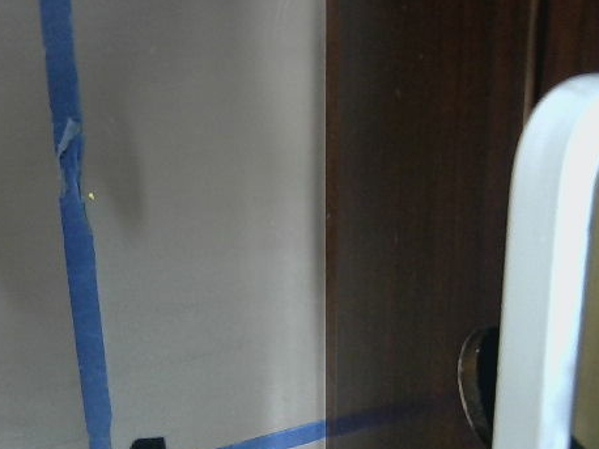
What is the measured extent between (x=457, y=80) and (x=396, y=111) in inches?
1.30

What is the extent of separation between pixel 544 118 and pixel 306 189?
158 millimetres

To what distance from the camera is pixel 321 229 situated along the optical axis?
0.265m

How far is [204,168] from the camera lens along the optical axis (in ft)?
0.783

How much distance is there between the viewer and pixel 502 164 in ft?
0.525

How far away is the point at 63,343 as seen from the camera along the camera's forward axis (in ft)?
0.751

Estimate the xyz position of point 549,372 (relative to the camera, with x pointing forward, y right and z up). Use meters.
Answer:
(0.109, 0.045, -0.027)

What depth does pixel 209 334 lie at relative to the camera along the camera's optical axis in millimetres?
253

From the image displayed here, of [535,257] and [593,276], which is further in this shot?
[593,276]

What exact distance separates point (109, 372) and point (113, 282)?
37mm

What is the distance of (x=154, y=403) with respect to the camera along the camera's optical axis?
0.815 ft

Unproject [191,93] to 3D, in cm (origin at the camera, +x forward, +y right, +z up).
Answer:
(23.1, -4.1, 5.0)

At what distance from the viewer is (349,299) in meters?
0.250

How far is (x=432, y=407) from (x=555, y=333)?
10.1 cm

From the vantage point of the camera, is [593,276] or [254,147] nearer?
[593,276]

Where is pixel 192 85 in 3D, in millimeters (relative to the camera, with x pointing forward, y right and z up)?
(231, -40, 53)

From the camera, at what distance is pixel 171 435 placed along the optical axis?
254 mm

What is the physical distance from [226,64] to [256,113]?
0.022m

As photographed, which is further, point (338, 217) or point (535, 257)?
point (338, 217)

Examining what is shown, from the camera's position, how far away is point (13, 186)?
212 mm

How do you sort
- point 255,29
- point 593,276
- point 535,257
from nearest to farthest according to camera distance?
point 535,257, point 593,276, point 255,29

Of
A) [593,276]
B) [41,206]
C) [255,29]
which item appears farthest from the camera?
[255,29]

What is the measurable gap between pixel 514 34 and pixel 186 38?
0.124 meters
